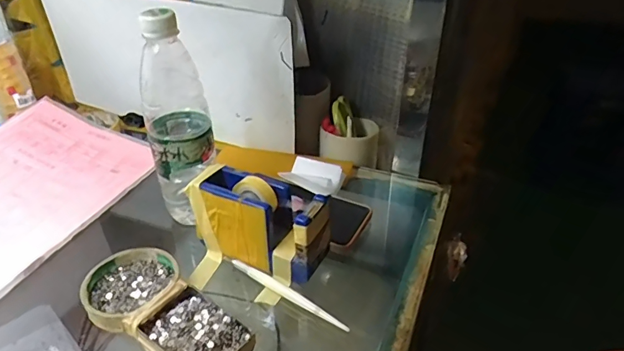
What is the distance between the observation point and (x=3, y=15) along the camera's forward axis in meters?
0.65

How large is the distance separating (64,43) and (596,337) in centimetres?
178.6

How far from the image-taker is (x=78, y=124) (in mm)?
657

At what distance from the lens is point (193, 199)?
43.8 cm

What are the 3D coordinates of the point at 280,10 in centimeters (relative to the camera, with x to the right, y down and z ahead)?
(-4.2, -21.9, 58.8)

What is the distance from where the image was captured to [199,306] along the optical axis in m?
0.40

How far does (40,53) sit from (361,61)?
52.1cm

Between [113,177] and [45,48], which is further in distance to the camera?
[45,48]

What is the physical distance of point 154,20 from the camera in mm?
393

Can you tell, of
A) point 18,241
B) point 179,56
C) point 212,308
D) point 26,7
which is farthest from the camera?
point 26,7

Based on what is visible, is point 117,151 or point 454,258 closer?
point 454,258

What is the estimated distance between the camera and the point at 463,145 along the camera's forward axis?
1.21 meters

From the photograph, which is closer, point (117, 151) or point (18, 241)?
point (18, 241)

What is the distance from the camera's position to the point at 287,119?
599 mm

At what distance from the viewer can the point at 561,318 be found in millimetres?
1556

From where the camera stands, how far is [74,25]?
66.6 cm

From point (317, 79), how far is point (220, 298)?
362 mm

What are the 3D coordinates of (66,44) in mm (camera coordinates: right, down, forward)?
(-389, -208, 704)

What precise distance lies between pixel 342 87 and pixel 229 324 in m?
0.43

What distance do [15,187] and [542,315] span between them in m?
1.64

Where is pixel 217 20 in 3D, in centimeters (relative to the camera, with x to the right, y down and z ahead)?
(-12.0, -19.7, 56.4)

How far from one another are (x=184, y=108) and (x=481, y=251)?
1.36 m

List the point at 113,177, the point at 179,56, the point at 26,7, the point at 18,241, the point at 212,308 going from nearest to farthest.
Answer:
the point at 212,308
the point at 179,56
the point at 18,241
the point at 113,177
the point at 26,7
